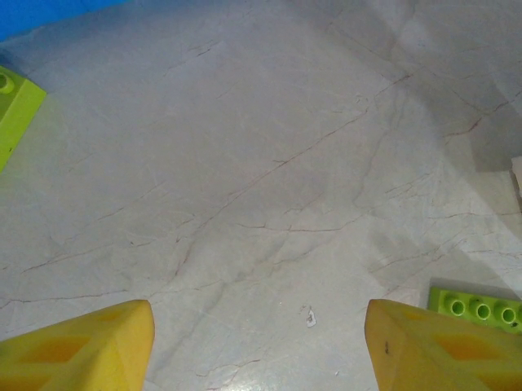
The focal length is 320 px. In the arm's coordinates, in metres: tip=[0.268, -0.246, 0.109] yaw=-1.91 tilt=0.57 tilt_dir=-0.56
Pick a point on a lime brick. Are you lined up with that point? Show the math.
Lime brick: pixel (478, 308)
Where the gripper would land: (236, 273)
Error right in the picture: about 0.142 m
Error up in the picture: about -0.023 m
Picture right, in the arm's axes = (cos(yaw), sin(yaw)) = (cos(-1.91), sin(-1.91)) = (-0.333, -0.943)
Picture up, in the arm's axes = (-sin(yaw), cos(yaw)) = (0.943, -0.333)
Move = error right * picture right + error up * picture up = 0.142 * (-0.333, -0.943) + (-0.023) * (0.943, -0.333) = (-0.069, -0.126) m
Goal = tip + move = (0.268, -0.246) + (-0.069, -0.126) = (0.199, -0.372) m
Distance to move = sqrt((-0.069)^2 + (-0.126)^2) = 0.144 m
Lined up (within 0.02 m)? 0.144 >= 0.02, so no
